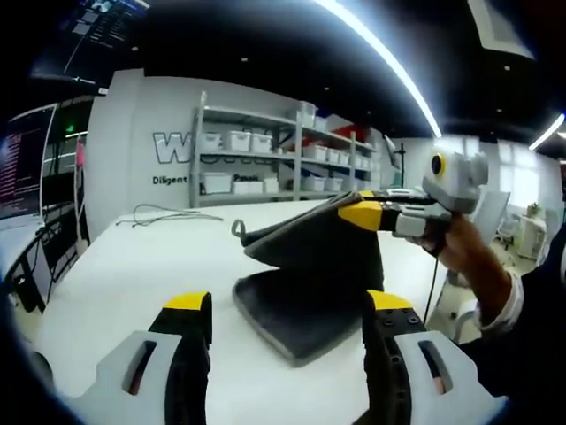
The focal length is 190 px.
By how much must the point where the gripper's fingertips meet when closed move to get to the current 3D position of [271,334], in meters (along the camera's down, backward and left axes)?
(0.097, -0.068, 0.016)

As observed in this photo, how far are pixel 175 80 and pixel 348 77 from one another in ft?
9.237

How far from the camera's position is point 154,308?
21.1cm

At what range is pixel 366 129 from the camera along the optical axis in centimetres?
466.7

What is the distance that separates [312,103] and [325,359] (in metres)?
4.236

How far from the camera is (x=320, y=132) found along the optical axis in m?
3.093

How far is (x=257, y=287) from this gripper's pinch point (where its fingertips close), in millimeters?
191

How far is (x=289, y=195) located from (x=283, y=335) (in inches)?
105.86

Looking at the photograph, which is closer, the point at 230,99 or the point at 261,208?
the point at 261,208

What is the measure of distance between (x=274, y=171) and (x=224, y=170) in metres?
0.941

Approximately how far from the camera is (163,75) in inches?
71.51

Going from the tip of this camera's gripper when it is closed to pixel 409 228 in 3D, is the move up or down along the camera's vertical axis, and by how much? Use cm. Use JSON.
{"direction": "up", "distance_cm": 3.3}

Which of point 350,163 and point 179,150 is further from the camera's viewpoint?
point 350,163

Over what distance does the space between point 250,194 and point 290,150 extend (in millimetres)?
1326

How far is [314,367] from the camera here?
0.150 m

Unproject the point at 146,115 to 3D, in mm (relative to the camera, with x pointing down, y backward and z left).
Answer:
(-1369, -1840, 1989)

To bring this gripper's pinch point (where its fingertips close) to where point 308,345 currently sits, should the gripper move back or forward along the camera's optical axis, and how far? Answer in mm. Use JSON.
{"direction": "forward", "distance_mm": 51}

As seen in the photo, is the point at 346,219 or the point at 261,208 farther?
the point at 261,208

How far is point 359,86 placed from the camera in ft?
8.881

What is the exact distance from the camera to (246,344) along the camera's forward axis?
0.182 metres

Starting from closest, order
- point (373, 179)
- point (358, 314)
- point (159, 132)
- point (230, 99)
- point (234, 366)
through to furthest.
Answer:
point (234, 366)
point (358, 314)
point (159, 132)
point (230, 99)
point (373, 179)

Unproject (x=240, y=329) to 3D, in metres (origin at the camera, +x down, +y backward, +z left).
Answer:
(0.155, -0.208, 0.061)

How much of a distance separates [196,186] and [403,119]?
4968mm

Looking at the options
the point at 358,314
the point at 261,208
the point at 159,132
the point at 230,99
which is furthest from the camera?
the point at 230,99

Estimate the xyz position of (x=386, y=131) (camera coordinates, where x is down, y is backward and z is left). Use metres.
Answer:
(-2.498, -4.837, -3.106)

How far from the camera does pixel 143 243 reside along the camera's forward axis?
459 millimetres

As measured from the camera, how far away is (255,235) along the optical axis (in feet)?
0.825
